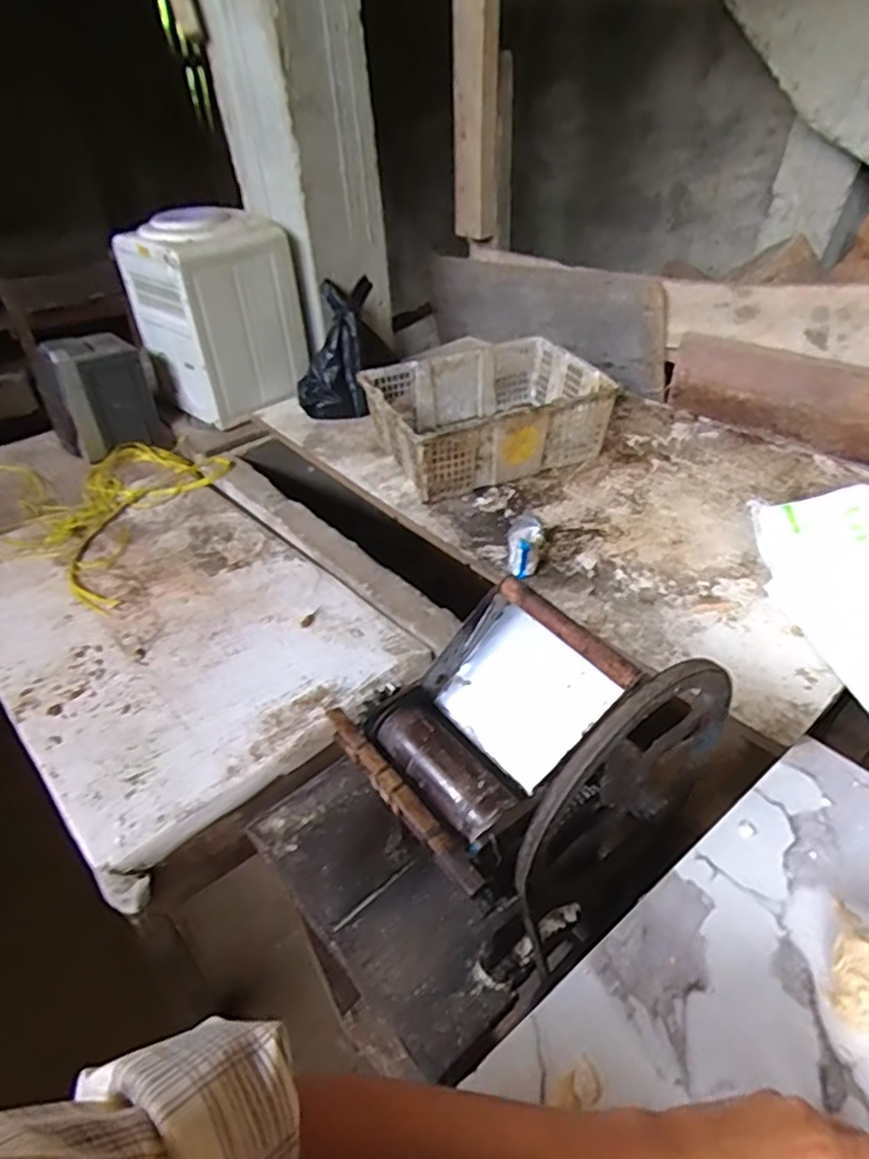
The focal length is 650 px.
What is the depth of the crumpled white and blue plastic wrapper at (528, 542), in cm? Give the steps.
Endpoints: (526, 513), (526, 578)
True span: about 11.6 cm
Apparent span = 578 - 513 = 65 px
Distance from the camera = focal length * true span / apparent span = 650 * 11.6 / 65 = 116.0 cm
